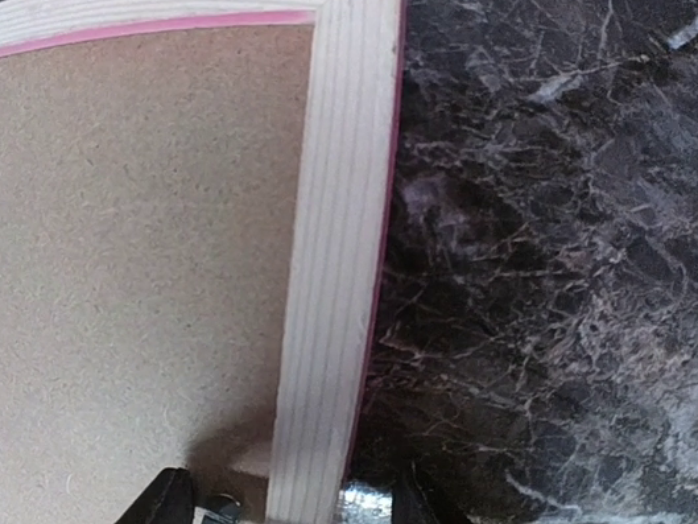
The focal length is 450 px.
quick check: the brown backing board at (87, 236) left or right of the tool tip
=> Left
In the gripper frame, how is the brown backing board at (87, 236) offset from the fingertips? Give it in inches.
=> Left by 2.0 inches, then up by 1.9 inches, then forward by 1.3 inches
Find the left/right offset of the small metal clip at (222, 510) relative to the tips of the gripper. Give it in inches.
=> Left by 0.7 inches
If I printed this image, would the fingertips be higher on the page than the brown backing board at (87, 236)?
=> No
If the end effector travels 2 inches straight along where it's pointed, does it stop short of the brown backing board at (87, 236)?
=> No
